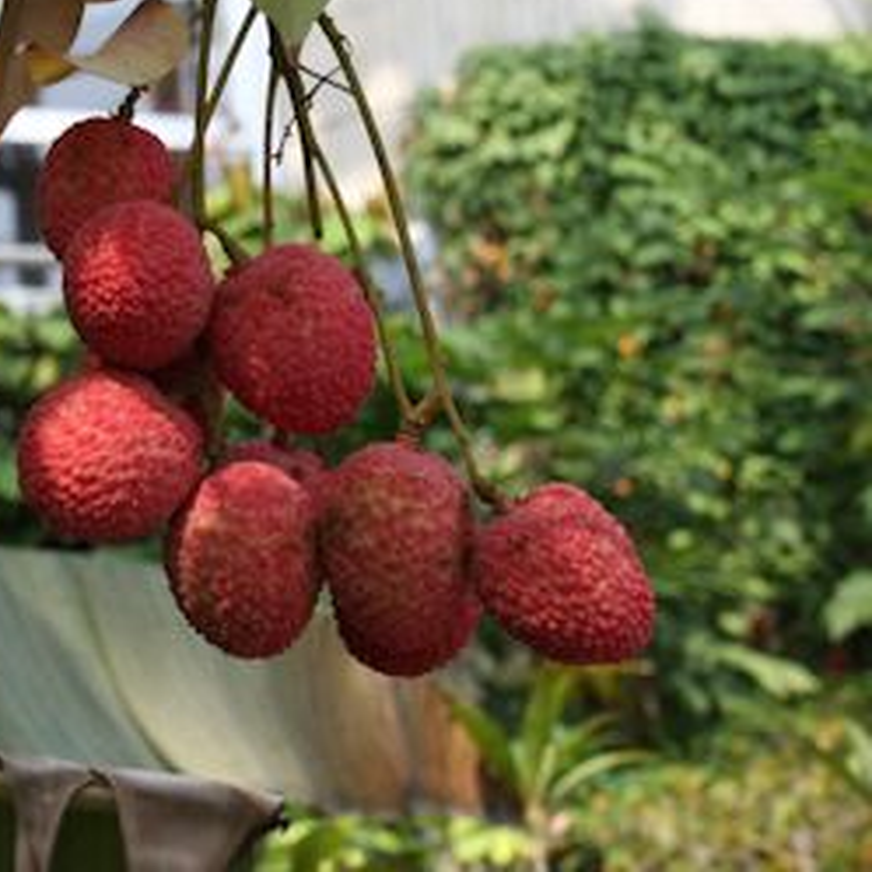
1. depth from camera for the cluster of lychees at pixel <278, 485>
57.9 cm
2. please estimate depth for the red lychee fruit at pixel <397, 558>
57.0 cm
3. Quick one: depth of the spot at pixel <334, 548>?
57.7 cm
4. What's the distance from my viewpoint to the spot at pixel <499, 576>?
57.5 cm
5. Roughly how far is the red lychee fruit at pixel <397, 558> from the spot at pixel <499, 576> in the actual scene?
1.7 cm
